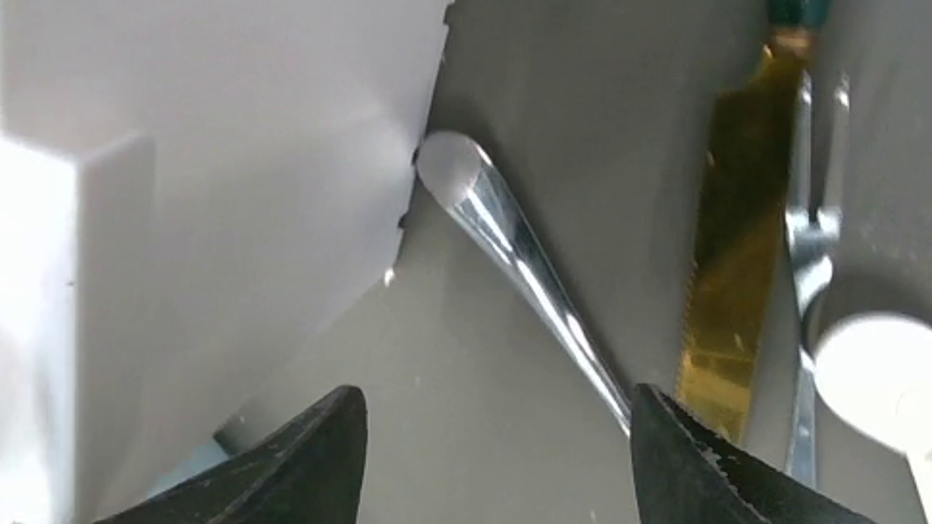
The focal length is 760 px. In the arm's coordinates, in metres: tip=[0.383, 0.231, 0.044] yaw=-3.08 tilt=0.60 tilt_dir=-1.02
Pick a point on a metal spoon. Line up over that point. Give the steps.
Metal spoon: at (459, 174)
Going straight down, the gripper lands at: (534, 347)
Gap right in the image: about -0.017 m
Gap up in the image: about 0.039 m
Image right, in the arm's axes = (cos(yaw), sin(yaw)) = (cos(-3.08), sin(-3.08)) = (-0.998, -0.062)
Image up, in the arm's axes = (-sin(yaw), cos(yaw)) = (0.062, -0.998)
Move = gap right * image right + gap up * image up = -0.017 * (-0.998, -0.062) + 0.039 * (0.062, -0.998) = (0.019, -0.038) m
Goal = tip + move = (0.383, 0.231) + (0.019, -0.038) = (0.402, 0.193) m
Length of the move = sqrt(0.019^2 + (-0.038)^2) = 0.042 m
Lined up to begin with (within 0.02 m)? 0.042 >= 0.02, so no
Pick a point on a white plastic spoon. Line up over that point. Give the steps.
White plastic spoon: at (894, 378)
Going straight down, the gripper lands at: (534, 347)
Gap right in the image: about 0.074 m
Gap up in the image: about 0.005 m (as if seen from straight overhead; perspective puts the point's pixel below the landing spot)
Image right, in the arm's axes = (cos(yaw), sin(yaw)) = (cos(-3.08), sin(-3.08)) = (-0.998, -0.062)
Image up, in the arm's axes = (-sin(yaw), cos(yaw)) = (0.062, -0.998)
Move = gap right * image right + gap up * image up = 0.074 * (-0.998, -0.062) + 0.005 * (0.062, -0.998) = (-0.074, -0.010) m
Goal = tip + move = (0.383, 0.231) + (-0.074, -0.010) = (0.309, 0.221) m
Length of the move = sqrt((-0.074)^2 + (-0.010)^2) = 0.075 m
Lined up to begin with (within 0.02 m)? 0.075 >= 0.02, so no
